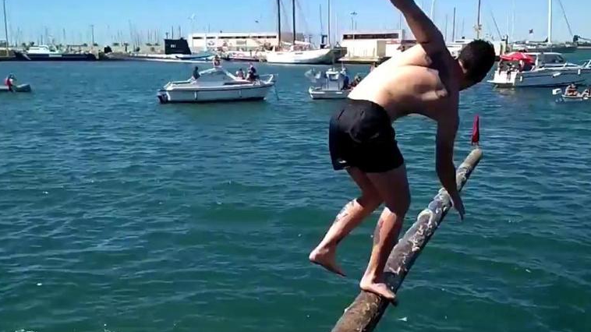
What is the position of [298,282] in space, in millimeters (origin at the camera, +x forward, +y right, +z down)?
(11867, 49, 2056)

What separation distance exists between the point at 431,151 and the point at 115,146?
13.5 meters

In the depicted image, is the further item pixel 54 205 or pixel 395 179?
pixel 54 205

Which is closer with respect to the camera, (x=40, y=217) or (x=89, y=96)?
(x=40, y=217)

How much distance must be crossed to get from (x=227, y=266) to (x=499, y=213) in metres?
7.33

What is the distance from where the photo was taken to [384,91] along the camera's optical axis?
153 inches

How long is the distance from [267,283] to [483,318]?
147 inches

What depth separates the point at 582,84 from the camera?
2276 inches

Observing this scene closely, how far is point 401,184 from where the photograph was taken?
4.13 meters

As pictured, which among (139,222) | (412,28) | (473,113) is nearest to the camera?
(412,28)

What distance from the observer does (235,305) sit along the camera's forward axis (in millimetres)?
11052

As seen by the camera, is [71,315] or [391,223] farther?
[71,315]

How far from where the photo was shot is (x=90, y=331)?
33.5 ft

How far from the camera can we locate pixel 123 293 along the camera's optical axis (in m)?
11.6

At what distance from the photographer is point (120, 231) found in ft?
50.6

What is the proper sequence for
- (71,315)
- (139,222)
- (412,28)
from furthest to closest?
(139,222)
(71,315)
(412,28)

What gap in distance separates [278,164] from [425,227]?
64.0 feet

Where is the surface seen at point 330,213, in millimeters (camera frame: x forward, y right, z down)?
(16584, 875, 1182)

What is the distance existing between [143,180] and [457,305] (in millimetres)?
13211

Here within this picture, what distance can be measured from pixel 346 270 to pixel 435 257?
1.94 m

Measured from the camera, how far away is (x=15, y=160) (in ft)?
84.1

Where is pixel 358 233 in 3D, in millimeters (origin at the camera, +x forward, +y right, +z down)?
(14251, 1332, 1431)

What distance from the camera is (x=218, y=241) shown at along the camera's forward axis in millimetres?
14378
